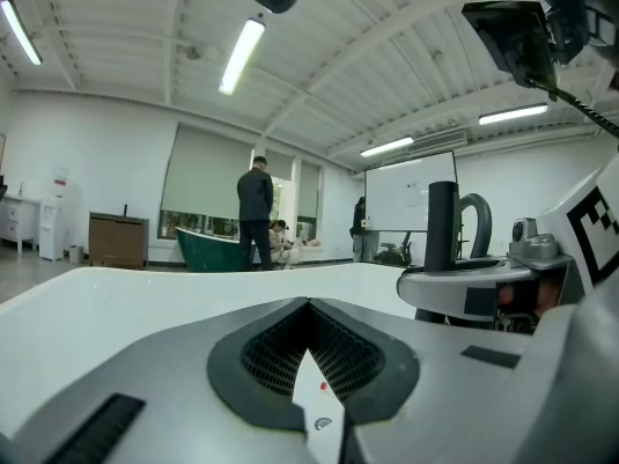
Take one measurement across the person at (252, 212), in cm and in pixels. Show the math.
Actual size ≈ 39.7 cm
Endpoints: (238, 212), (270, 212)
Size in pixels = 270 - 238 = 32 px
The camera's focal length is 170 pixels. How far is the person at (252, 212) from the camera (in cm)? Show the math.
Distance from the camera = focal length · actual size / size in pixels = 170 · 39.7 / 32 = 210.9 cm
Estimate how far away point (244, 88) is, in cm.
224.9
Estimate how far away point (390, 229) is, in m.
2.002
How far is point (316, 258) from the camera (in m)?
4.079
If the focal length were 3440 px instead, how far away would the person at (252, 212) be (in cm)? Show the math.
Distance from the camera = focal length · actual size / size in pixels = 3440 · 39.7 / 32 = 4267.8 cm
